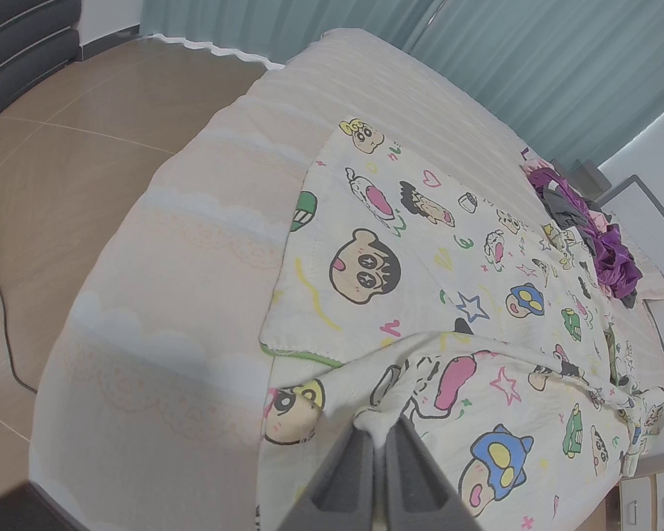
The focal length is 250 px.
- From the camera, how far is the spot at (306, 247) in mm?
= 136
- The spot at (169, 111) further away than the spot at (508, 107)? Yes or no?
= No.
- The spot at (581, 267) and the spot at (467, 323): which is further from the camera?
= spot at (581, 267)
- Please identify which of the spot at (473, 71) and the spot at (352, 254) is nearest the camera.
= spot at (352, 254)
